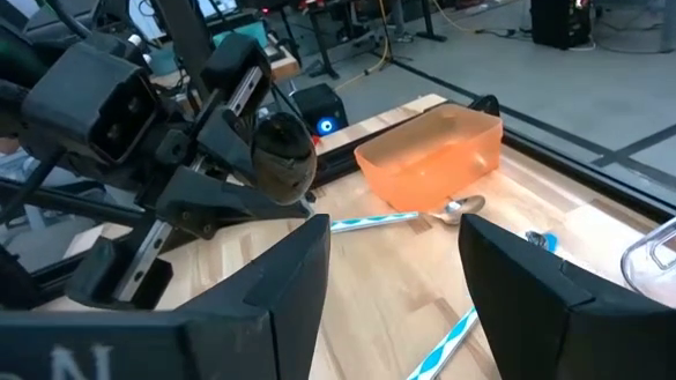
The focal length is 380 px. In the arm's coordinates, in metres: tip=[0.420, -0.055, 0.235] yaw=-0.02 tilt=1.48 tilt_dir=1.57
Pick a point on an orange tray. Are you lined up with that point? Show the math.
Orange tray: pixel (424, 173)
Spot straight below the gripper: below the picture
Gap right in the picture ~ 0.020 m
Gap up in the picture ~ 0.330 m
Picture right, in the arm's axes = (cos(yaw), sin(yaw)) = (cos(-0.02), sin(-0.02)) = (1.000, -0.020)
Picture up, in the arm's axes = (-sin(yaw), cos(yaw)) = (0.020, 1.000)
Move = gap right * picture right + gap up * picture up = 0.020 * (1.000, -0.020) + 0.330 * (0.020, 1.000) = (0.027, 0.330) m
Goal = tip + move = (0.420, -0.055) + (0.027, 0.330) = (0.447, 0.275) m
Distance to move = sqrt(0.027**2 + 0.330**2) = 0.331 m
Lined up (within 0.02 m)? 0.331 >= 0.02, so no
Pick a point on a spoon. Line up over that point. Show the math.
Spoon: pixel (476, 202)
Spot straight below the gripper: below the picture
Gap right in the picture ~ 0.071 m
Gap up in the picture ~ 0.297 m
Picture right, in the arm's axes = (cos(yaw), sin(yaw)) = (cos(-0.02), sin(-0.02)) = (1.000, -0.020)
Picture up, in the arm's axes = (-sin(yaw), cos(yaw)) = (0.020, 1.000)
Move = gap right * picture right + gap up * picture up = 0.071 * (1.000, -0.020) + 0.297 * (0.020, 1.000) = (0.077, 0.296) m
Goal = tip + move = (0.420, -0.055) + (0.077, 0.296) = (0.497, 0.241) m
Distance to move = sqrt(0.077**2 + 0.296**2) = 0.306 m
Lined up before the move (within 0.02 m)? 0.306 >= 0.02, so no
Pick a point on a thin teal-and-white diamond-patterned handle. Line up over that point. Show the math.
Thin teal-and-white diamond-patterned handle: pixel (342, 225)
Spot straight below the gripper: below the picture
Gap right in the picture ~ -0.101 m
Gap up in the picture ~ 0.326 m
Picture right, in the arm's axes = (cos(yaw), sin(yaw)) = (cos(-0.02), sin(-0.02)) = (1.000, -0.020)
Picture up, in the arm's axes = (-sin(yaw), cos(yaw)) = (0.020, 1.000)
Move = gap right * picture right + gap up * picture up = -0.101 * (1.000, -0.020) + 0.326 * (0.020, 1.000) = (-0.094, 0.328) m
Goal = tip + move = (0.420, -0.055) + (-0.094, 0.328) = (0.326, 0.273) m
Distance to move = sqrt((-0.094)**2 + 0.328**2) = 0.341 m
Lined up before the move (within 0.02 m)? 0.341 >= 0.02, so no
